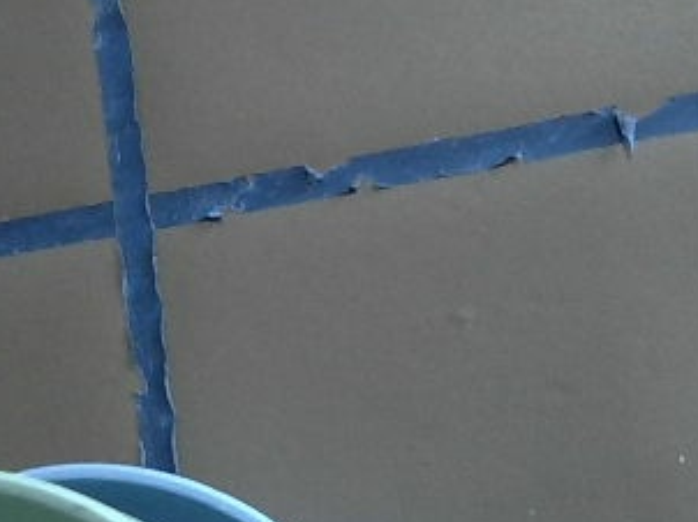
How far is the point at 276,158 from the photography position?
0.933ft

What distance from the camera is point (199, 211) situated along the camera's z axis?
0.929 feet

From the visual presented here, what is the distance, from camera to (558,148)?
27.8cm

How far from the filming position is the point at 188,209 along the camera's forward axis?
0.284 meters

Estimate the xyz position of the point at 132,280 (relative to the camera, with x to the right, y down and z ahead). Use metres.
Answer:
(-0.057, 0.005, 0.280)

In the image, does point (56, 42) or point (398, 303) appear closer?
point (398, 303)

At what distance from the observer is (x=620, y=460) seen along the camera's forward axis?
258 millimetres

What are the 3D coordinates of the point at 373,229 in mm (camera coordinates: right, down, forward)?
(6, -8, 277)

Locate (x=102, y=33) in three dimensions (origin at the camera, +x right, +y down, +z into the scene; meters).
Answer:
(-0.068, -0.063, 0.298)

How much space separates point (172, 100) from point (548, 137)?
0.100 meters

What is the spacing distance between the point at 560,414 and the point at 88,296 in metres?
0.125

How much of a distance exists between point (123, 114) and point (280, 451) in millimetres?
102

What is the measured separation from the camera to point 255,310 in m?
0.275

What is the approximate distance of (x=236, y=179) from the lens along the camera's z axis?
0.284 meters

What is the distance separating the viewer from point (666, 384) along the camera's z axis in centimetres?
26.2

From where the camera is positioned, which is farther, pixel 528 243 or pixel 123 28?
pixel 123 28

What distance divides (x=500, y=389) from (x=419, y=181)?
5.7cm

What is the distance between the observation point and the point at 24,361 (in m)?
0.278

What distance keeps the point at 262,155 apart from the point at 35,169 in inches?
2.48

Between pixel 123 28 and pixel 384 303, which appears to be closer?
pixel 384 303

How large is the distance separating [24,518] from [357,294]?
0.112m
